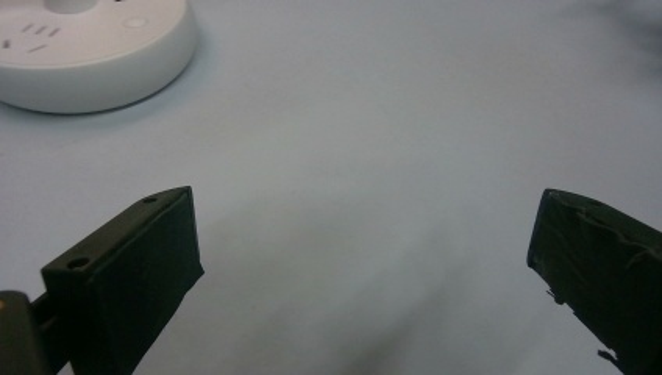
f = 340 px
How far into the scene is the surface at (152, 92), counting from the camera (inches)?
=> About 7.3 in.
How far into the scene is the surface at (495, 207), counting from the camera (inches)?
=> About 6.7 in.
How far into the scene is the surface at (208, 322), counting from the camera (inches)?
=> About 4.8 in.
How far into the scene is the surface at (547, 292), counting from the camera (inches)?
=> About 5.7 in.
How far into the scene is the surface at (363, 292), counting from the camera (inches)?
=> About 5.3 in.
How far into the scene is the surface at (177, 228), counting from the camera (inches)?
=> About 3.1 in.
